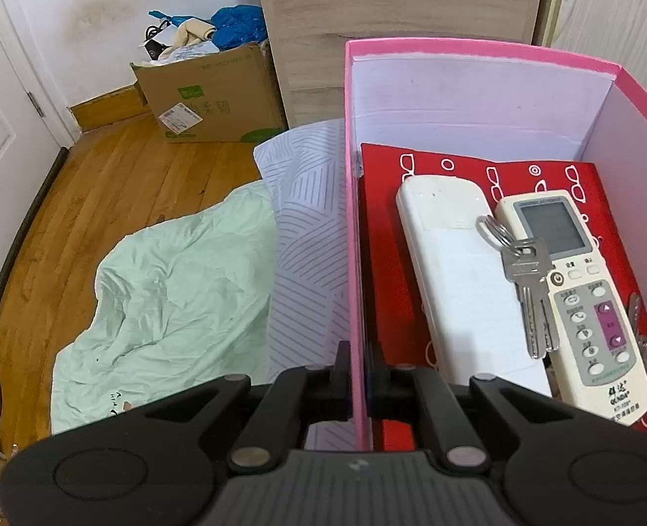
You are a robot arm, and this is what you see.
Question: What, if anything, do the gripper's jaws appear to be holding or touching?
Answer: The gripper's jaws appear to be closed on the pink-edged side wall of the open box.

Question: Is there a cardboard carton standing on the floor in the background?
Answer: Yes, a cardboard carton stands on the floor in the background.

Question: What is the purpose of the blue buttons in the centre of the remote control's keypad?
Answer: The buttons in the centre of the remote control's keypad are on a purple or magenta panel, not blue, and their purpose cannot be confirmed from the photo.

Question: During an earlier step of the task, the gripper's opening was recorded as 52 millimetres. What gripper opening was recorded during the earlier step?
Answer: The recorded gripper opening was 52 millimetres.

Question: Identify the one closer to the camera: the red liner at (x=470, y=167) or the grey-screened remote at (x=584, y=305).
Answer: The grey-screened remote.

